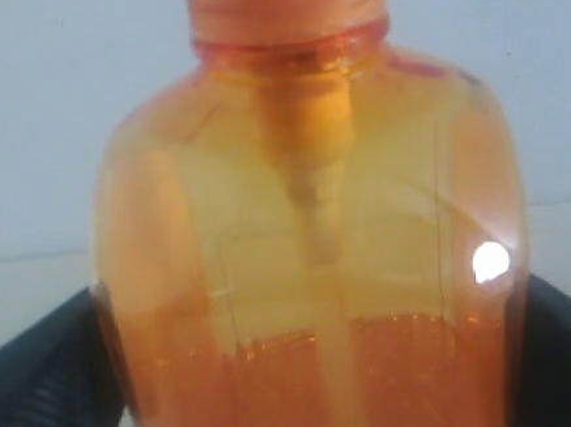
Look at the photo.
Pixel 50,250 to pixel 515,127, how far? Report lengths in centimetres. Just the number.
37.9
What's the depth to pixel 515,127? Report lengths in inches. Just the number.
16.4
